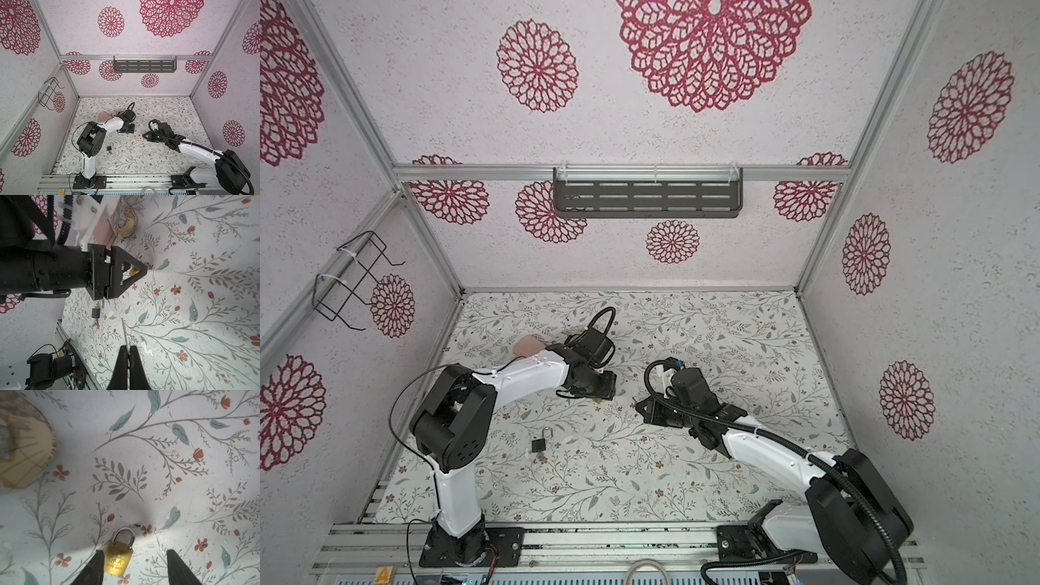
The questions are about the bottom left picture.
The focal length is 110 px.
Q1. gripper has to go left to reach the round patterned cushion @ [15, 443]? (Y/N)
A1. Y

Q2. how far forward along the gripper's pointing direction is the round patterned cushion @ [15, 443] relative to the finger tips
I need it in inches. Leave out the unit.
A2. 0.3

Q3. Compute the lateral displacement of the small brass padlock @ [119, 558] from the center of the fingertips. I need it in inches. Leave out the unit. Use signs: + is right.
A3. -0.6

